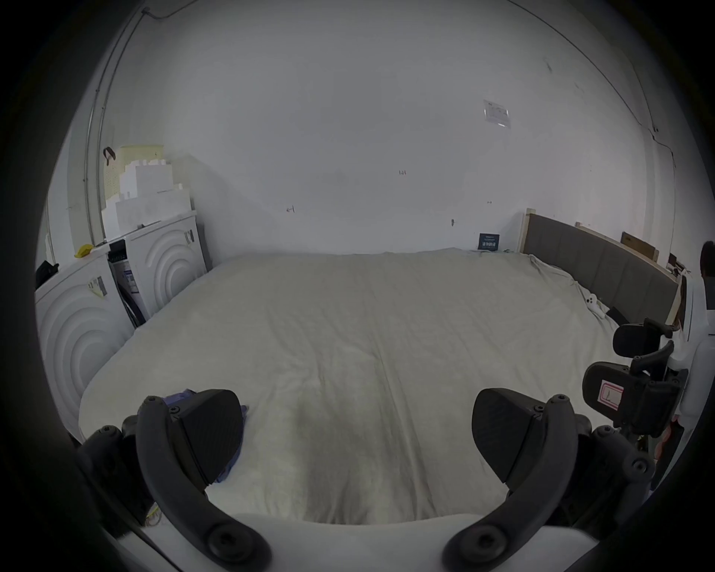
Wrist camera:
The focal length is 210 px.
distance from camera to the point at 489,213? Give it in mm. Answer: approximately 1183 millimetres
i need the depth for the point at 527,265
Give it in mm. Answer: approximately 953 millimetres
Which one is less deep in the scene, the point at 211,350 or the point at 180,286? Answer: the point at 211,350
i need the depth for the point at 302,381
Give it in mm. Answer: approximately 403 millimetres
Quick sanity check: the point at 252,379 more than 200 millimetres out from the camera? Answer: yep
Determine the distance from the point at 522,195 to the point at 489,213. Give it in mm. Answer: approximately 345 millimetres
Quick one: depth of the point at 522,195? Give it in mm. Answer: approximately 1119 millimetres
